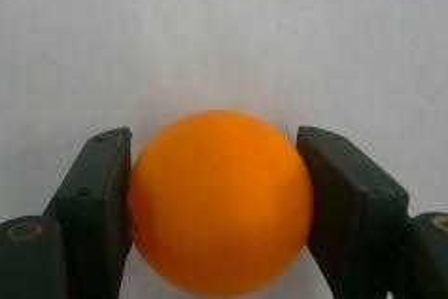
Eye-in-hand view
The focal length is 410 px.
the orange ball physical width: 0.041 meters
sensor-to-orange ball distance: 0.085 meters
